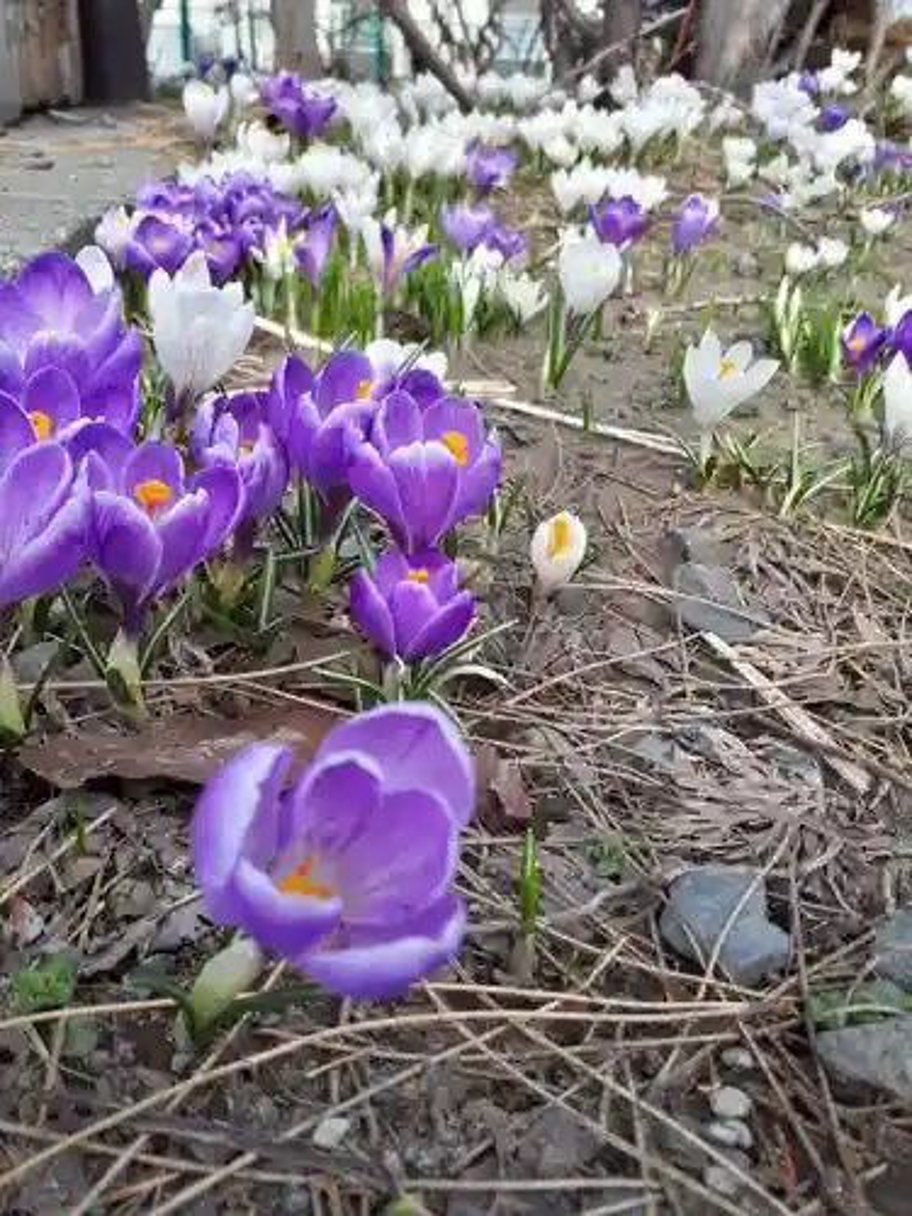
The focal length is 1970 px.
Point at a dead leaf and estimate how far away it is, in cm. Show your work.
Pixel: (173, 745)
Edges: (25, 767), (334, 721)
Span in the image = √((334 − 25)² + (767 − 721)²) = 312 px
True span ≈ 7.2 cm
Depth = focal length × true span / span in the image = 1970 × 7.2 / 312 = 45.5 cm
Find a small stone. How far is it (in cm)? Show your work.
Pixel: (713, 918)
Edges: (672, 886), (784, 969)
Span in the image = √((784 − 672)² + (969 − 886)²) = 139 px
True span ≈ 3.1 cm
Depth = focal length × true span / span in the image = 1970 × 3.1 / 139 = 43.9 cm
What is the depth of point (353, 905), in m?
0.351
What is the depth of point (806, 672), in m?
0.547
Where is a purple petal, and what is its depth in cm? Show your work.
Pixel: (237, 818)
Edges: (207, 908), (268, 745)
Span in the image = √((268 − 207)² + (908 − 745)²) = 174 px
True span ≈ 2.9 cm
Depth = focal length × true span / span in the image = 1970 × 2.9 / 174 = 32.8 cm
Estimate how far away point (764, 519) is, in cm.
64.0
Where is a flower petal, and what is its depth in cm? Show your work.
Pixel: (390, 954)
Edges: (317, 981), (465, 925)
Span in the image = √((465 − 317)² + (981 − 925)²) = 158 px
True span ≈ 2.6 cm
Depth = focal length × true span / span in the image = 1970 × 2.6 / 158 = 32.4 cm
